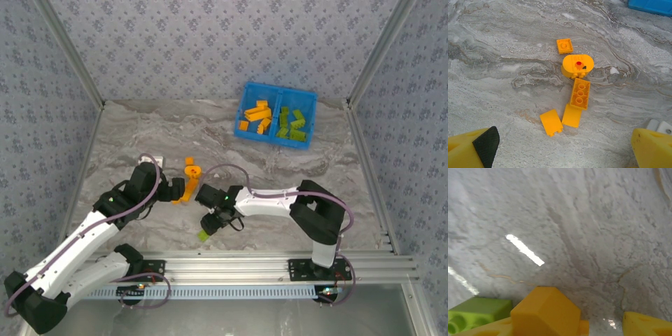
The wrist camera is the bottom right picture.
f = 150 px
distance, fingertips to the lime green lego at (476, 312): 2.3 inches
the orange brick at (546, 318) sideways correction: Left 0.6 inches
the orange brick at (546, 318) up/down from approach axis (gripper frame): Up 0.7 inches
